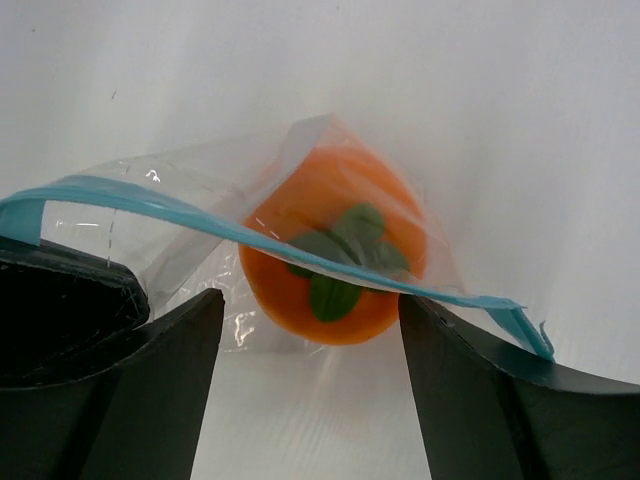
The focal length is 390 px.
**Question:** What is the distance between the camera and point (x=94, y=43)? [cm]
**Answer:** 26.3 centimetres

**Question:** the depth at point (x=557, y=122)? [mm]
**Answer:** 203 millimetres

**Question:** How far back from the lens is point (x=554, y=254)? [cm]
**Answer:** 19.4 centimetres

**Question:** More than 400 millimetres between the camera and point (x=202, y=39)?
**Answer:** No

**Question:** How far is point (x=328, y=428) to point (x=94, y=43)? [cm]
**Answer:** 28.7 centimetres

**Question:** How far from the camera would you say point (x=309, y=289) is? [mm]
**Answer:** 155 millimetres

